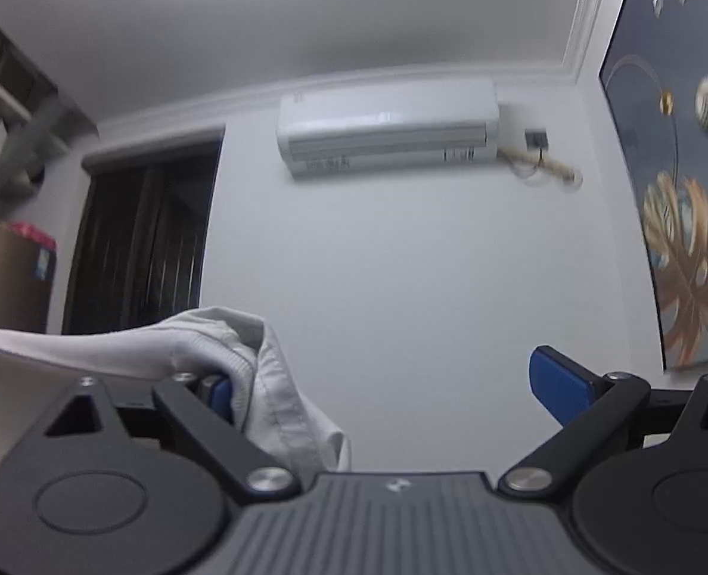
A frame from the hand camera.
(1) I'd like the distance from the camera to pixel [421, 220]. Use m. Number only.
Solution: 1.529
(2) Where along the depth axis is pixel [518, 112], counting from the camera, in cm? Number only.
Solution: 153.9
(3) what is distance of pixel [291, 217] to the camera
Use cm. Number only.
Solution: 164.7
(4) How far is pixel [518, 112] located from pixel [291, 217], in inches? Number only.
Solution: 38.1
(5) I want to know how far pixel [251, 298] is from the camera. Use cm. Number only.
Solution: 160.6
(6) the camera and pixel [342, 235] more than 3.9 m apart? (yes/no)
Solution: No
